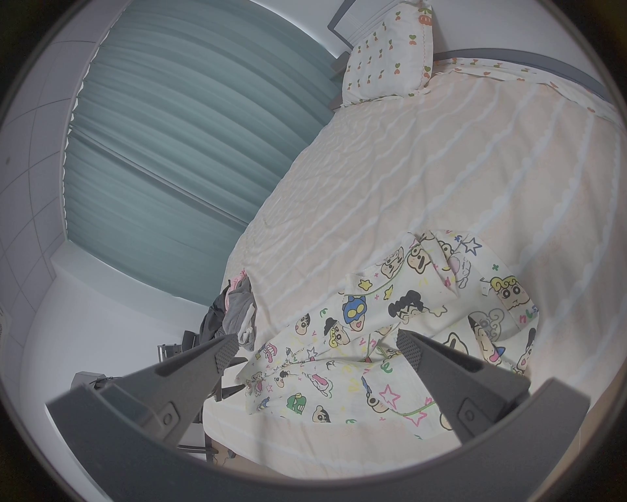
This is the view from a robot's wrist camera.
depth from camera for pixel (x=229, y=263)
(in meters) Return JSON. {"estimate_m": 1.401}
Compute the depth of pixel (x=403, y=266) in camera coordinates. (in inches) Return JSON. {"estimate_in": 8.0}
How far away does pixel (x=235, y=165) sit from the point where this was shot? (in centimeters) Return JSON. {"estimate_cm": 129.8}
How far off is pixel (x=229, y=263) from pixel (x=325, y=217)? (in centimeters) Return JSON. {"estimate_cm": 122.8}
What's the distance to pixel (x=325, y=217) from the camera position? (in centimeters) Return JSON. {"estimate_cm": 46.8}
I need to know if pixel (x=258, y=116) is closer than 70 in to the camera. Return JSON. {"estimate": true}
